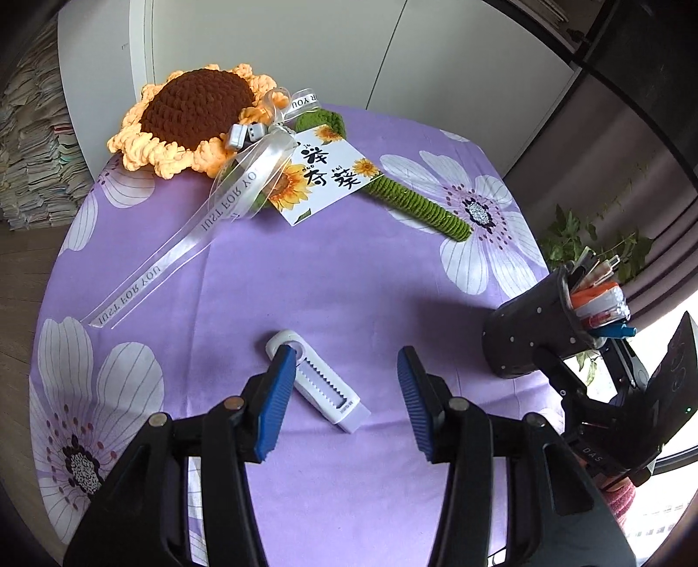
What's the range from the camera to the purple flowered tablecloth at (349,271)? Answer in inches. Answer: About 8.4 in
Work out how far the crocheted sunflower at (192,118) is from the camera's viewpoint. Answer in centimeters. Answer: About 18.2 cm
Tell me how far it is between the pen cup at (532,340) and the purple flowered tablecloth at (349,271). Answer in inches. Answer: About 6.1 in
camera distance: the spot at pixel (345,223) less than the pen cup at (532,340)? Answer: No
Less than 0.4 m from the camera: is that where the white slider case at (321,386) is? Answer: Yes
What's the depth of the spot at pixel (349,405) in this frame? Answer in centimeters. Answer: About 15.4 cm
